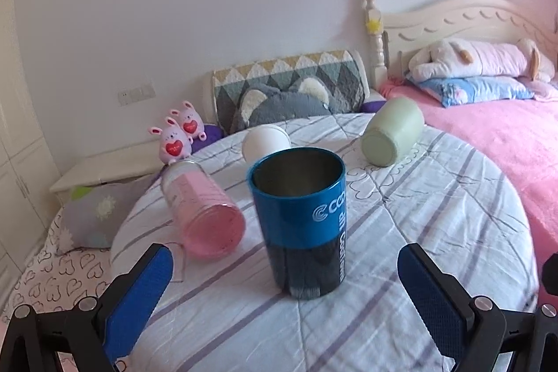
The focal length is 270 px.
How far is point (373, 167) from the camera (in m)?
0.371
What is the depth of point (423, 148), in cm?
39.2
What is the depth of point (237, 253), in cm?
26.2
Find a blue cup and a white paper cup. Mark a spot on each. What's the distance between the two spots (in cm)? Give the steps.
Blue cup: pixel (297, 186), depth ≈ 21.0 cm
White paper cup: pixel (263, 141), depth ≈ 36.0 cm
Difference in the image plane ≈ 6.2 cm
Depth difference = 36.0 - 21.0 = 15.0 cm
Total distance = √(difference in the image plane² + depth difference²) = √(6.2² + 15.0²) = 16.2 cm
